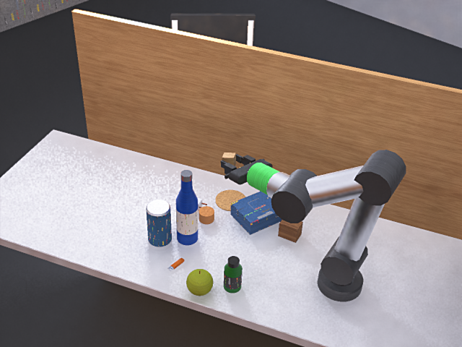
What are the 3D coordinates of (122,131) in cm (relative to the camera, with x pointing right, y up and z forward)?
(-40.3, 15.6, 238.4)

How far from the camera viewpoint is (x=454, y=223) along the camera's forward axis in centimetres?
207.1

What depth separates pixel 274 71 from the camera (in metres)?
2.00

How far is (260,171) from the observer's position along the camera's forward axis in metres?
1.54

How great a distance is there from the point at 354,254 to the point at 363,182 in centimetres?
23.8

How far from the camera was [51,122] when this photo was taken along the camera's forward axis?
389.6 cm

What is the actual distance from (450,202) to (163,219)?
0.93 metres

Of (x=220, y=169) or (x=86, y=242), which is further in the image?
(x=220, y=169)

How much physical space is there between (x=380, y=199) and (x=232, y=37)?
202.0 cm

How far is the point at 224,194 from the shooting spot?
1.96 meters

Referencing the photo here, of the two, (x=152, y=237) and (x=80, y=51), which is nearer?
(x=152, y=237)

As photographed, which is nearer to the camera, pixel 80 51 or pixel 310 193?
pixel 310 193

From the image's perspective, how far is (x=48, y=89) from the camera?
13.764 ft

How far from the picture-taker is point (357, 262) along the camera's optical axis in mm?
1588

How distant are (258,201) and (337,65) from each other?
46.8 centimetres

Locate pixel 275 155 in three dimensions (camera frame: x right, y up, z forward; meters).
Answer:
(0.151, 0.060, 2.184)

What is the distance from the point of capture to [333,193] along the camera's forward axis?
1.43 metres
